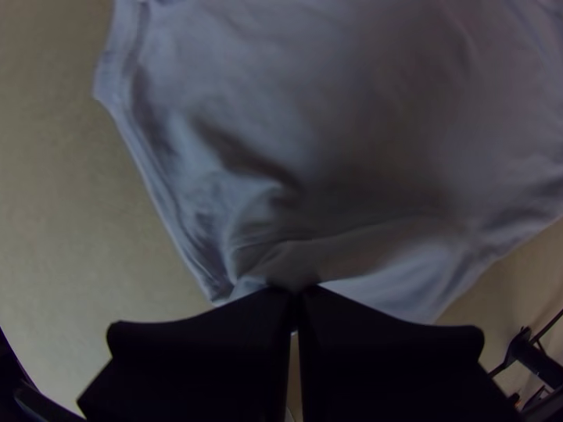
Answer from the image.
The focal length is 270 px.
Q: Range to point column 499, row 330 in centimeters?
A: 20 centimeters
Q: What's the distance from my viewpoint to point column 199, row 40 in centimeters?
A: 14 centimeters
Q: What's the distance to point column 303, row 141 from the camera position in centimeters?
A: 15 centimeters
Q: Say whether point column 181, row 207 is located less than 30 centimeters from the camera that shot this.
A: yep
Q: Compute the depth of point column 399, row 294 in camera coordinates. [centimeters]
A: 17 centimeters
